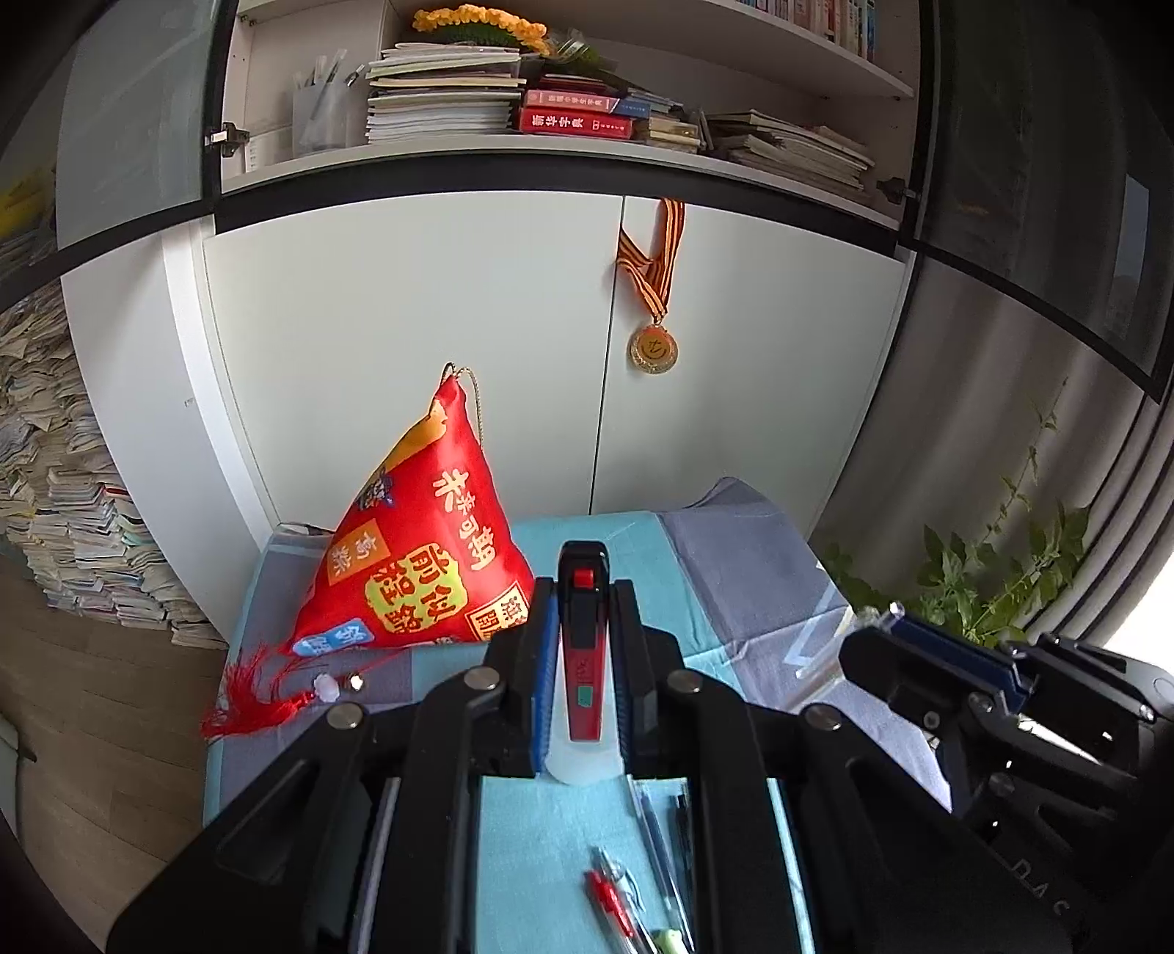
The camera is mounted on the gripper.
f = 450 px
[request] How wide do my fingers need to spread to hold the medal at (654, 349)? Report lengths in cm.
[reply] About 6.3 cm, judging by the image.
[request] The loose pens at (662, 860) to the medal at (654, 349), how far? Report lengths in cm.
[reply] About 54.4 cm apart.
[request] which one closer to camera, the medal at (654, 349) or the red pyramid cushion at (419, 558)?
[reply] It looks like the red pyramid cushion is nearer.
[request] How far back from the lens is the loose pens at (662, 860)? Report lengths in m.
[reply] It's about 0.208 m away.
